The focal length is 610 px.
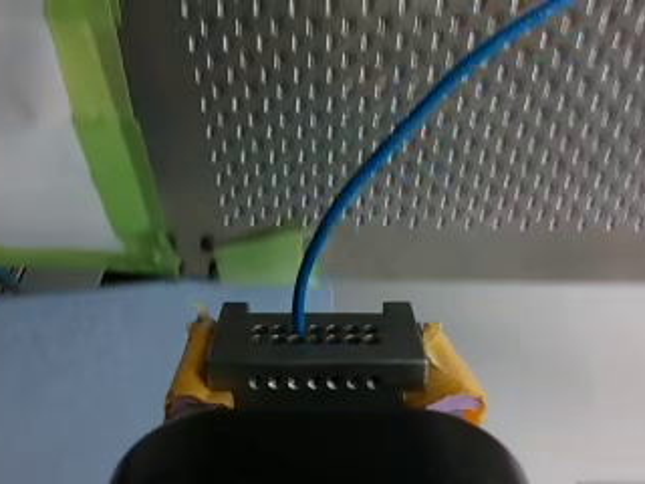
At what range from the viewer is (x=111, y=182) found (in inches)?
17.26

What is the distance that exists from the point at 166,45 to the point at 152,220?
151 mm

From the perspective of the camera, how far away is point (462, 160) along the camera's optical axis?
16.21 inches

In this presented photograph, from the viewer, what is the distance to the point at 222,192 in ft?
1.445

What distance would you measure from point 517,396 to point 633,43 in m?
0.505

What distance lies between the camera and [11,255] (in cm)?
50.9

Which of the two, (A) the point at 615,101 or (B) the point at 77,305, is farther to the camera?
(B) the point at 77,305

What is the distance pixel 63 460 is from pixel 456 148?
1.707ft

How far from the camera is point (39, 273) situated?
0.543 meters

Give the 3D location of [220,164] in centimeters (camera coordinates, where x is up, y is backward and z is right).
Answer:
(5.4, -42.2, -7.1)

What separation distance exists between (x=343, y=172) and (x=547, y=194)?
0.144 metres

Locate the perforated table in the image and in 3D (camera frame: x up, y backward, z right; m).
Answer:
(519,152), at (0.059, -0.406, 0.129)

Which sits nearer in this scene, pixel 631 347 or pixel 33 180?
pixel 33 180

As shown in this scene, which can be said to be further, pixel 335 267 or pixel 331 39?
pixel 335 267

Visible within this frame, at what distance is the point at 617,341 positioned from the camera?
0.654 meters

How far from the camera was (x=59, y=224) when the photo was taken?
47.5 cm

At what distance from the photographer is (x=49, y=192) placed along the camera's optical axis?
17.69 inches

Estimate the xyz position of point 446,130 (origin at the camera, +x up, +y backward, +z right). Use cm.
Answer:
(7.2, -39.4, 7.9)

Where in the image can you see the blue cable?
(398, 142)
